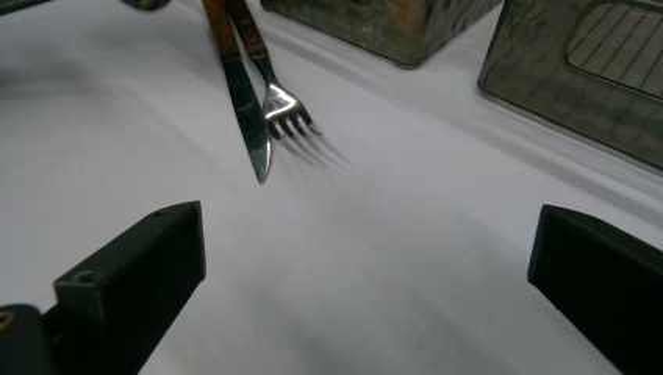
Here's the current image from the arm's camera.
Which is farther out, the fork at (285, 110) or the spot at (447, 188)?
the fork at (285, 110)

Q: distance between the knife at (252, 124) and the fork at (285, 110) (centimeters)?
2.0 cm

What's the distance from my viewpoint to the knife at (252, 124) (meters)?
0.182 m

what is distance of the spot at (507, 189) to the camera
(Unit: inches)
6.0 in

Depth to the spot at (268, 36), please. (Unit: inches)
9.6 in

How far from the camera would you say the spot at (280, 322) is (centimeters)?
12.2 cm

